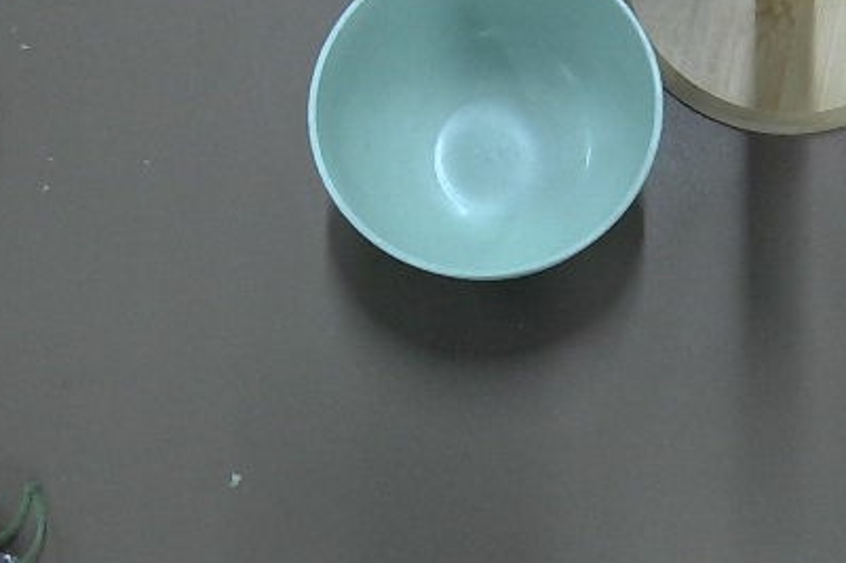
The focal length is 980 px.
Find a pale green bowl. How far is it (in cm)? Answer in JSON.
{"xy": [488, 102], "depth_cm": 41.6}
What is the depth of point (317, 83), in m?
0.370
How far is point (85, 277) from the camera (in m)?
0.422
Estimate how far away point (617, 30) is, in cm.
37.9
